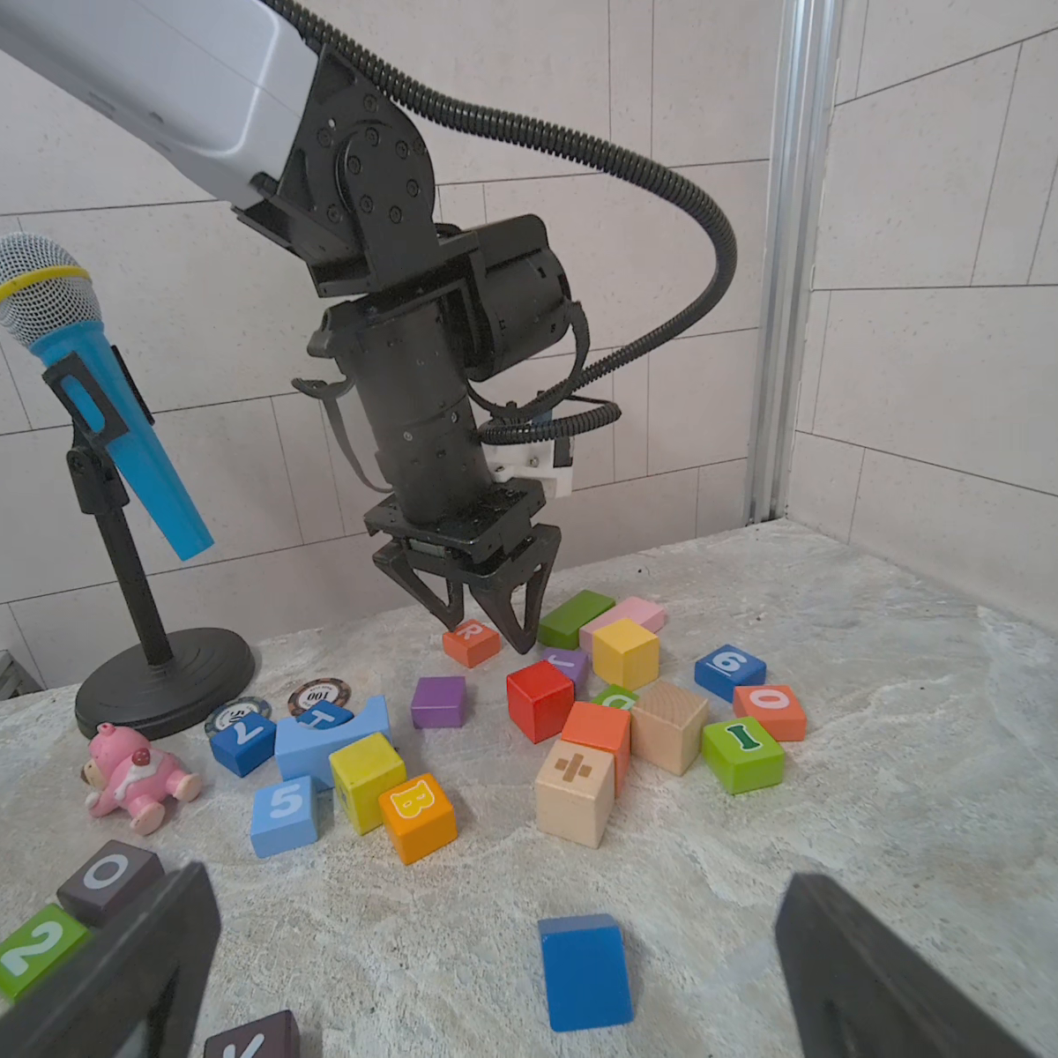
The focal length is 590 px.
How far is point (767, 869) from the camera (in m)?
0.265
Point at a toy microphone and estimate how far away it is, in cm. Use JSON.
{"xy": [40, 295], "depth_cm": 31.9}
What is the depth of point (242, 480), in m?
0.524
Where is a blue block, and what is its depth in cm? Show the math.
Pixel: (586, 982)
Edge pixels: (545, 976), (626, 966)
Size in the image = √((626 - 545)² + (976 - 966)²) = 82 px
Real size ≈ 3.0 cm
Depth = focal length × real size / size in the image = 590 × 3.0 / 82 = 21.6 cm
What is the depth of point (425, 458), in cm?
30.7
